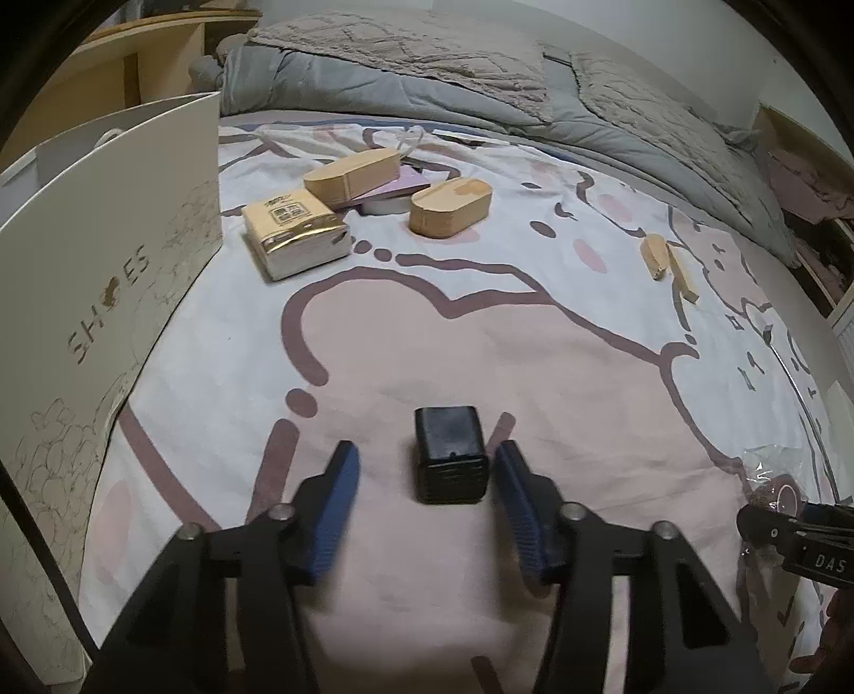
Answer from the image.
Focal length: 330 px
Comparing the small black cube-shaped block at (451, 462) with the tissue pack at (297, 231), the nearer to the camera is the small black cube-shaped block.
Measured point to point, the bed at (534, 341) and the small black cube-shaped block at (451, 462) are 9.2 centimeters apart.
The width of the small black cube-shaped block at (451, 462) is 2.4 centimeters.
